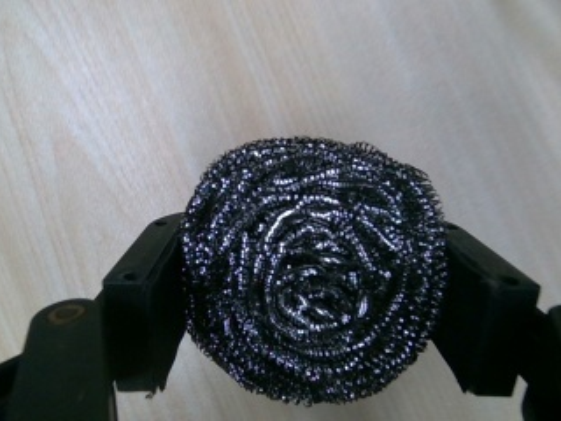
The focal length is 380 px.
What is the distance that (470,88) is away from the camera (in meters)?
0.128

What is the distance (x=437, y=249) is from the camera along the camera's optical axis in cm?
7.1

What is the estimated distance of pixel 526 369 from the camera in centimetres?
6.9

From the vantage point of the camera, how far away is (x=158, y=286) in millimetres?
70

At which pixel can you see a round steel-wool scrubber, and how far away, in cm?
(312, 281), 6.9 cm

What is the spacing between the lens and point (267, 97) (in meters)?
0.129

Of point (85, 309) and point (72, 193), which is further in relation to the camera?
point (72, 193)

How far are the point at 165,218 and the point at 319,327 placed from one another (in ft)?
0.157

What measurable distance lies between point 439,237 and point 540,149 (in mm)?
85

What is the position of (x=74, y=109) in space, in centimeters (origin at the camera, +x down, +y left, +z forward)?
(-3.5, 7.2, 12.8)

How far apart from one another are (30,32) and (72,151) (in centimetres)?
4.3

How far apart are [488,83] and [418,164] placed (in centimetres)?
3.5

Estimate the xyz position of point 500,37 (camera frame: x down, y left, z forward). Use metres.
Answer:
(-0.056, -0.072, 0.127)

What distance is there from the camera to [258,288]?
0.070 metres

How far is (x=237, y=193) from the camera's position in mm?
72

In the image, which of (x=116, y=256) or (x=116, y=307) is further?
(x=116, y=256)

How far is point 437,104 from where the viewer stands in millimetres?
129

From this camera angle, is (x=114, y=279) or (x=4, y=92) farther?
(x=4, y=92)
